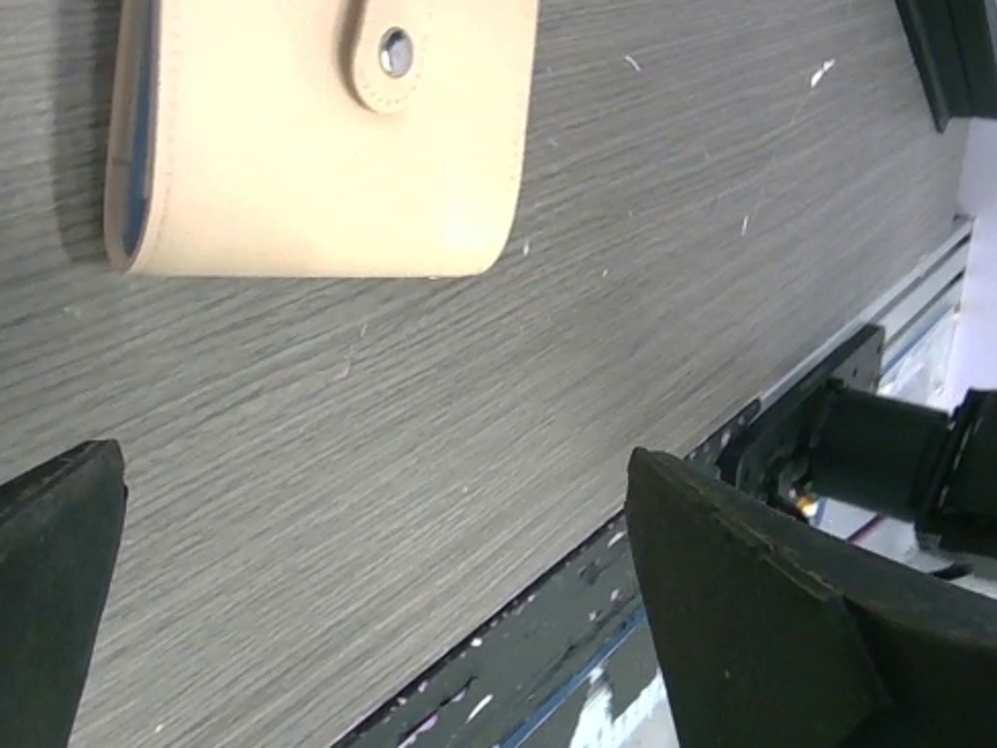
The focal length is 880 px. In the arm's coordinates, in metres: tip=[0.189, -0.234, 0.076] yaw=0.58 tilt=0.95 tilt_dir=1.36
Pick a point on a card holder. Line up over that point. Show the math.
Card holder: at (331, 43)
Spot straight below the gripper: (165, 387)
Gap right in the image ≈ 0.028 m
Gap up in the image ≈ 0.072 m
Image right, in the arm's axes = (cos(yaw), sin(yaw)) = (cos(0.58), sin(0.58)) = (0.836, 0.548)
Image up, in the arm's axes = (-sin(yaw), cos(yaw)) = (-0.548, 0.836)
Move = gap right · image right + gap up · image up = 0.028 · (0.836, 0.548) + 0.072 · (-0.548, 0.836) = (-0.016, 0.076) m
Goal = tip + move = (0.189, -0.234) + (-0.016, 0.076) = (0.173, -0.158) m
Distance to move = √((-0.016)² + 0.076²) = 0.078 m
Lined up before moving (within 0.02 m)? 0.078 ≥ 0.02, so no
